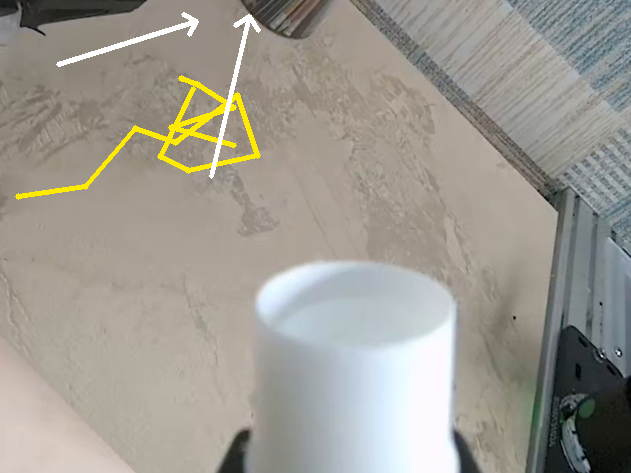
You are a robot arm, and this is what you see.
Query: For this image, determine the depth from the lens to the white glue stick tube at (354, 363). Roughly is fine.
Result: about 6 centimetres
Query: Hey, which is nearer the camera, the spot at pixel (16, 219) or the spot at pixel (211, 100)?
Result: the spot at pixel (16, 219)
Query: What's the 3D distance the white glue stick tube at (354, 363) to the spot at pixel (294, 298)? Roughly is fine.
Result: about 1 centimetre
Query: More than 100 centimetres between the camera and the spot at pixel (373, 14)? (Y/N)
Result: N
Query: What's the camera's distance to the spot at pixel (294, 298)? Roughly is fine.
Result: about 7 centimetres
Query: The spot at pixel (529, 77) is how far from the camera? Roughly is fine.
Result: about 66 centimetres
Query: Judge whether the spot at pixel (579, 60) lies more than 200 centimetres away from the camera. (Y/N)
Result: N
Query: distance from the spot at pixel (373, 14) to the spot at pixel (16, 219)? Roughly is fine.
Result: about 50 centimetres
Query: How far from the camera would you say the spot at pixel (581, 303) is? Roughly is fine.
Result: about 60 centimetres
